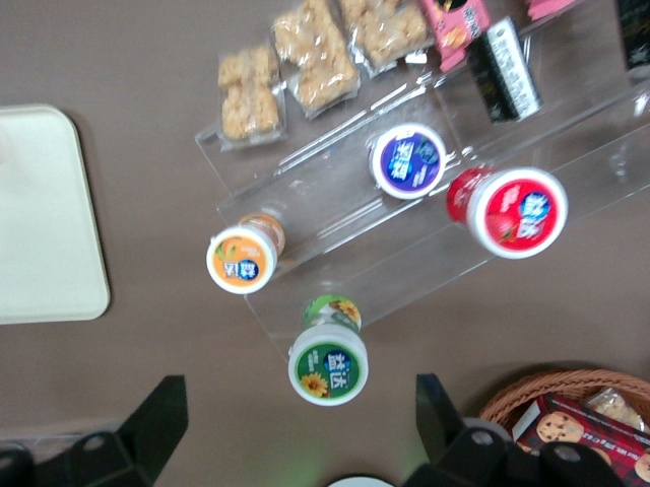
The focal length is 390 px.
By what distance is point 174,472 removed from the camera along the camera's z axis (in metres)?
0.565

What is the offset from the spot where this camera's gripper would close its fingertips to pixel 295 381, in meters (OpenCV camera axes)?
(-0.014, 0.041, 0.111)

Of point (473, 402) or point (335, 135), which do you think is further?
point (473, 402)

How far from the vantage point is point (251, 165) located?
18.19 inches

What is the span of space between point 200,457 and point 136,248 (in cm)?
31.4

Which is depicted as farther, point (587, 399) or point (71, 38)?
point (587, 399)

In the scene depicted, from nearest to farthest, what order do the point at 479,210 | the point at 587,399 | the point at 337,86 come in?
the point at 479,210, the point at 337,86, the point at 587,399

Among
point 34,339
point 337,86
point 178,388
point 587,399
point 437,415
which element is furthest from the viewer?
point 34,339

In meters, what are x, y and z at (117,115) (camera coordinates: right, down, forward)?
(-0.250, -0.152, 0.457)

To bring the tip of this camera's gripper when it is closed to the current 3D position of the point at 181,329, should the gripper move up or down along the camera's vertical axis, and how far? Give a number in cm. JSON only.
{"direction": "down", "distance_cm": 5.9}

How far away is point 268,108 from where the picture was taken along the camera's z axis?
0.394 meters

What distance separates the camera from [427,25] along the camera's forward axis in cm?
37.5

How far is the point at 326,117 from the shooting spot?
44.4 cm

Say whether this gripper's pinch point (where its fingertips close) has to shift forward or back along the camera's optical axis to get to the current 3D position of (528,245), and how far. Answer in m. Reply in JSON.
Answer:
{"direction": "forward", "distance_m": 0.084}

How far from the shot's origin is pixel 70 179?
1.554 ft

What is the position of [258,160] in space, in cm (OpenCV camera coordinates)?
(-8.3, -9.8, 46.0)

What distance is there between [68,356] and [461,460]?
598 millimetres

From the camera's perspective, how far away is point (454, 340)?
1.646 feet

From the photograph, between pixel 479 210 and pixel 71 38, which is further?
pixel 71 38

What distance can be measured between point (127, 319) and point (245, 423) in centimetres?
21.4

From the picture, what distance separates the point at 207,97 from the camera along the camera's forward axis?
44.8cm

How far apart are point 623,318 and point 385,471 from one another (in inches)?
14.75

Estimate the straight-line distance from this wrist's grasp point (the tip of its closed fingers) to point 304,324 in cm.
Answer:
14.7

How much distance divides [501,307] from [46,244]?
1.909 ft

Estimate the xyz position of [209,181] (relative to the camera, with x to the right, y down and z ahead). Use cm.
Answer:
(-14.4, -7.6, 46.9)

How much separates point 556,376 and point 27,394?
69.5cm

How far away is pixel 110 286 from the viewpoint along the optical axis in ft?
1.657
